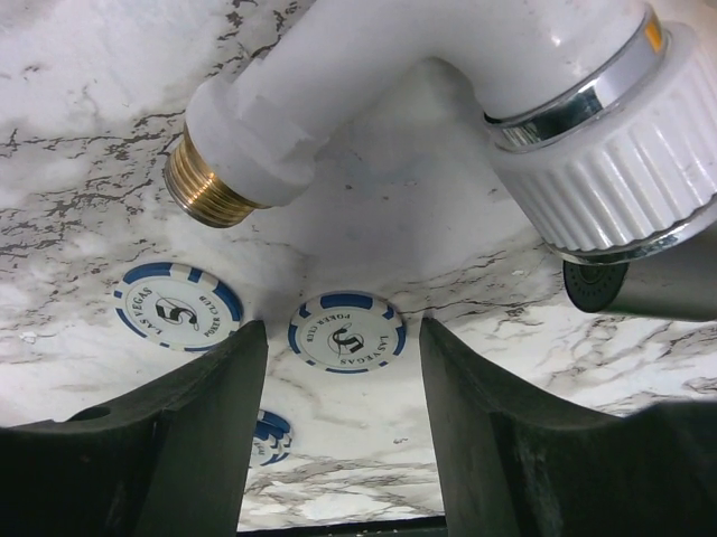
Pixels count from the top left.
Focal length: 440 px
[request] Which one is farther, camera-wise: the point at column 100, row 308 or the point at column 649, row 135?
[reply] The point at column 100, row 308.
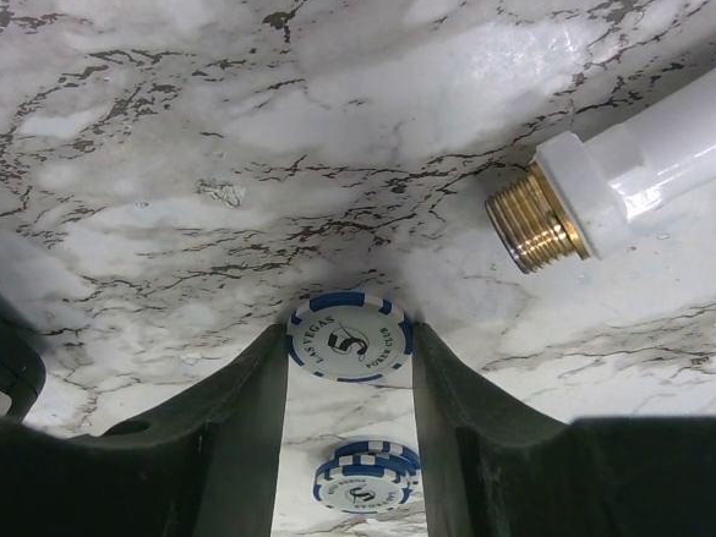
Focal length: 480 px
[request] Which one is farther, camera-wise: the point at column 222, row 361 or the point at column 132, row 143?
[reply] The point at column 222, row 361.
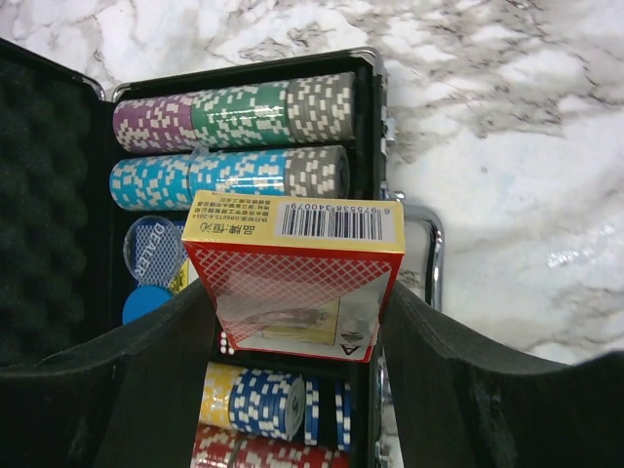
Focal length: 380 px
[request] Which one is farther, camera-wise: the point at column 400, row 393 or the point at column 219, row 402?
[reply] The point at column 219, row 402.
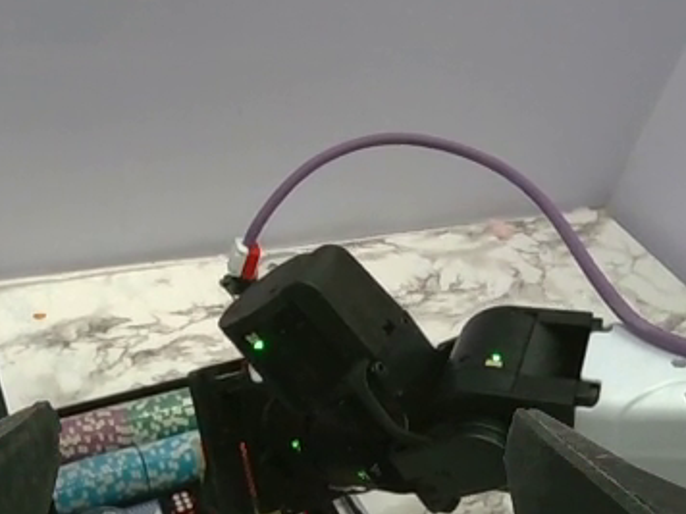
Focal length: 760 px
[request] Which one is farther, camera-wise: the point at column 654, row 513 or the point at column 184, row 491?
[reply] The point at column 184, row 491.
